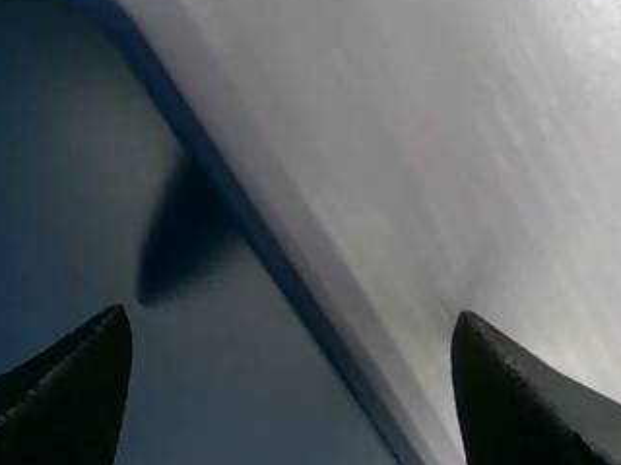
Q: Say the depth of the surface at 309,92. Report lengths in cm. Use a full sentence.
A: From where the picture was taken, the surface at 309,92 is about 13.2 cm away.
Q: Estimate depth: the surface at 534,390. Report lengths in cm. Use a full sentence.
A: The camera sees the surface at 534,390 at a depth of 10.2 cm.
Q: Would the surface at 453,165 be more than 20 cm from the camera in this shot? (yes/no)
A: no
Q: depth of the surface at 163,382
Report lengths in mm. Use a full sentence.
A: The depth of the surface at 163,382 is 167 mm.
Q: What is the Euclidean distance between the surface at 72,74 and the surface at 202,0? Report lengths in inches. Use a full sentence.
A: A straight line from the surface at 72,74 to the surface at 202,0 would be 1.1 in long.
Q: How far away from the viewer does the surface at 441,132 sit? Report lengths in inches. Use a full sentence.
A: The estimated depth of the surface at 441,132 from the camera is 5.2 in.
